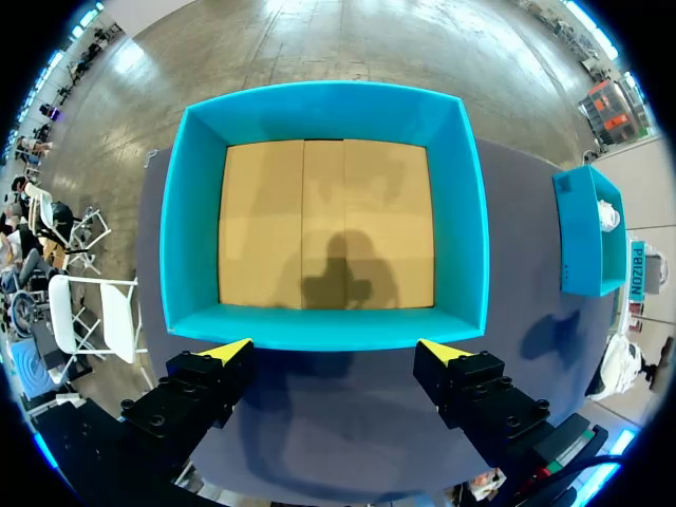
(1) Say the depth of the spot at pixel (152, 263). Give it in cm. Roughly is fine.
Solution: Close to 34 cm.
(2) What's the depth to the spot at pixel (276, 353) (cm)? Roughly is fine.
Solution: Estimated at 34 cm.
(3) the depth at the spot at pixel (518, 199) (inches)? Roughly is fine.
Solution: The spot at pixel (518, 199) sits about 14 in away.
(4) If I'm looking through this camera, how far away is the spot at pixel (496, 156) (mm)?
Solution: Looks like 346 mm.
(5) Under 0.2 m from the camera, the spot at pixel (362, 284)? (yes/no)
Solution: No
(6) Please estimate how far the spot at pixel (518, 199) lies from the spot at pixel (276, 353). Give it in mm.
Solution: Estimated: 564 mm.
